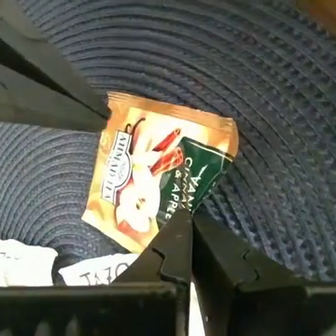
How far is the spot at pixel (315, 229) from me, looking through this camera? I need it in centimeters. Return JSON.
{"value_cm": 11}
How far into the scene is the mat at pixel (309, 140), counting from the camera? I need it in centimeters. Return JSON.
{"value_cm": 11}
What depth does the camera see the spot at pixel (267, 146) at? I need it in centimeters. Return JSON.
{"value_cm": 12}
The spot at pixel (161, 161) and the spot at pixel (142, 60): which is further from the camera? Return JSON.
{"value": "spot at pixel (142, 60)"}
The spot at pixel (42, 234) is how far from the camera? I need it in centimeters. Return JSON.
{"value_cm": 18}
